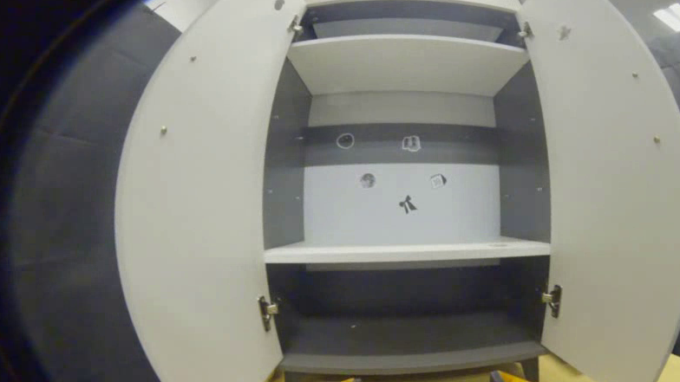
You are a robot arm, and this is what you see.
The estimated depth of point (480,290) from the camera is 21.8 inches.
The depth of point (332,234) is 27.4 inches.
From where the picture was taken, point (493,59) is about 19.1 inches away.
Point (264,88) and point (480,290) sit about 26.2 inches from each other.
